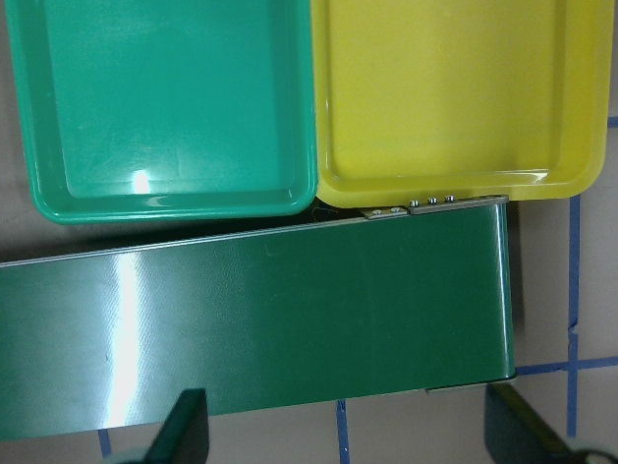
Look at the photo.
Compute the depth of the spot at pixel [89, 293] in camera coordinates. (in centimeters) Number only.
37.2
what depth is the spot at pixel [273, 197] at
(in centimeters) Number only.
40.9
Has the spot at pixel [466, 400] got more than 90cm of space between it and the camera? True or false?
false
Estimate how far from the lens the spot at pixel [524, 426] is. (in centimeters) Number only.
11.8
